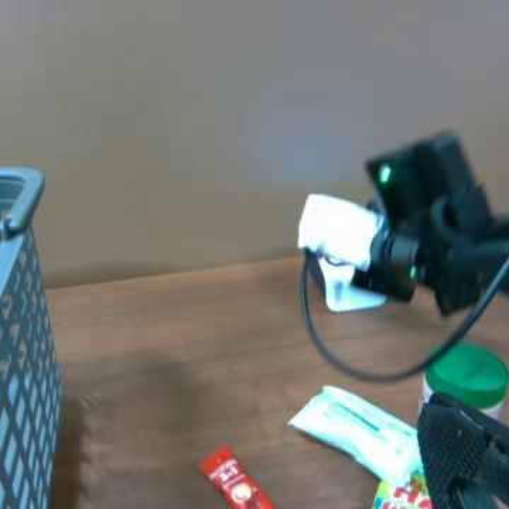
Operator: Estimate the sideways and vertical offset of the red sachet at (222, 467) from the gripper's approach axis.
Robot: right: 0.029 m and down: 0.311 m
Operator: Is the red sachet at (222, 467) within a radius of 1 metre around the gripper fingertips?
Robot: yep
